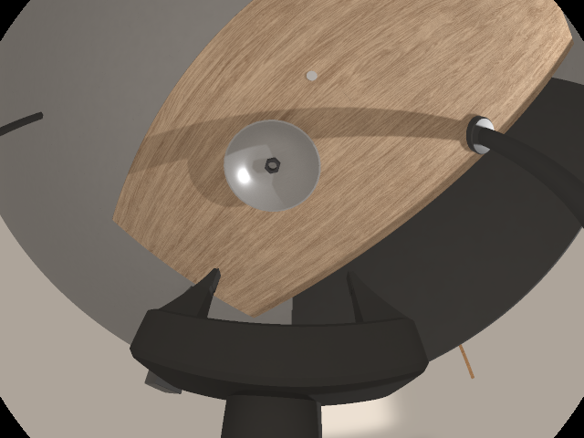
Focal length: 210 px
Depth reading at the coin at (x=311, y=76)? (in mm) 302 millimetres
Quick check: how far is the bowl at (x=255, y=157) from the coin at (x=311, y=76)? (in mm) 180 millimetres
Could you figure out which of point (x=241, y=27) and point (x=484, y=289) is farther away? point (x=484, y=289)
what is distance of the nut at (x=270, y=169) to the camera
(in mm) 385 millimetres
